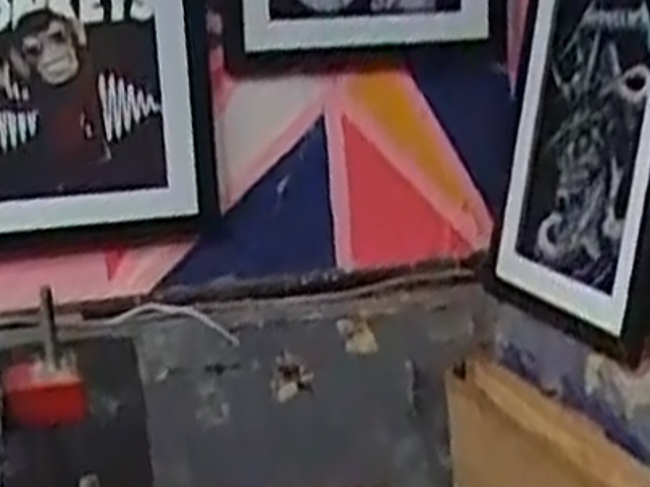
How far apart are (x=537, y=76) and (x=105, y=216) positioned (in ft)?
2.134

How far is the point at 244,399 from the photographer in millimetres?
1730

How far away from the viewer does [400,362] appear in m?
1.735

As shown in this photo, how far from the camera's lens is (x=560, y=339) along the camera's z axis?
64.00 inches

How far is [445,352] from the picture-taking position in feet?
5.661

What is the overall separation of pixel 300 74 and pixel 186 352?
1.402 ft

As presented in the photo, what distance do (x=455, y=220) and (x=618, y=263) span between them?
15.41 inches

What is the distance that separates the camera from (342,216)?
6.002 feet

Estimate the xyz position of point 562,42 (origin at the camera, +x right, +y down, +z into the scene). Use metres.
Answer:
(0.325, -0.275, 1.686)

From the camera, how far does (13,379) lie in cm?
111.3

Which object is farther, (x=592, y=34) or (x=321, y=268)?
(x=321, y=268)

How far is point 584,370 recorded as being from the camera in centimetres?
157.0

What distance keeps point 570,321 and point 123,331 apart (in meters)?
0.613

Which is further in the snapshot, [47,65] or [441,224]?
[441,224]

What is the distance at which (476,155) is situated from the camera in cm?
182.0

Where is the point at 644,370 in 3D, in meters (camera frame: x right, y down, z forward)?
(0.379, 0.150, 1.445)

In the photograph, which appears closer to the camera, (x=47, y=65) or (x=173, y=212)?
(x=47, y=65)

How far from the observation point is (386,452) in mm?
1781

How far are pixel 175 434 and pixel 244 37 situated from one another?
1.935ft

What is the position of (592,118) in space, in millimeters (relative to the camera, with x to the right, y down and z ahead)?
(348, -162, 1598)

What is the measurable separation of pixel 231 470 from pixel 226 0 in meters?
0.666
